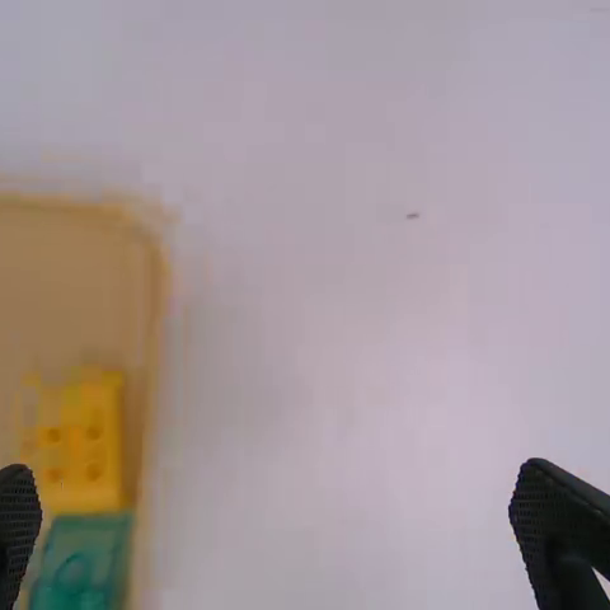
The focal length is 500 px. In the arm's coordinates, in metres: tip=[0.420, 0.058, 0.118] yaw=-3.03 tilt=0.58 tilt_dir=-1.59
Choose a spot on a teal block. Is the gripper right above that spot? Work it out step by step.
Teal block: at (80, 559)
Where the gripper would land: (251, 418)
Offset right in the image ≈ -0.074 m
Offset up in the image ≈ -0.057 m
Image right, in the arm's axes = (cos(yaw), sin(yaw)) = (cos(-3.03), sin(-3.03)) = (-0.994, -0.111)
Image up, in the arm's axes = (-sin(yaw), cos(yaw)) = (0.111, -0.994)
Move = offset right × image right + offset up × image up = -0.074 × (-0.994, -0.111) + (-0.057) × (0.111, -0.994) = (0.067, 0.065) m
Target = tip + move = (0.420, 0.058) + (0.067, 0.065) = (0.487, 0.123) m
Length of the move = √(0.067² + 0.065²) = 0.093 m
Lined up (within 0.02 m)? 0.093 ≥ 0.02, so no
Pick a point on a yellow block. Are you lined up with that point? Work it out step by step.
Yellow block: at (88, 439)
Where the gripper would land: (251, 418)
Offset right in the image ≈ -0.071 m
Offset up in the image ≈ -0.006 m
Image right, in the arm's axes = (cos(yaw), sin(yaw)) = (cos(-3.03), sin(-3.03)) = (-0.994, -0.111)
Image up, in the arm's axes = (-sin(yaw), cos(yaw)) = (0.111, -0.994)
Move = offset right × image right + offset up × image up = -0.071 × (-0.994, -0.111) + (-0.006) × (0.111, -0.994) = (0.070, 0.014) m
Target = tip + move = (0.420, 0.058) + (0.070, 0.014) = (0.490, 0.072) m
Length of the move = √(0.070² + 0.014²) = 0.071 m
Lined up (within 0.02 m)? 0.071 ≥ 0.02, so no
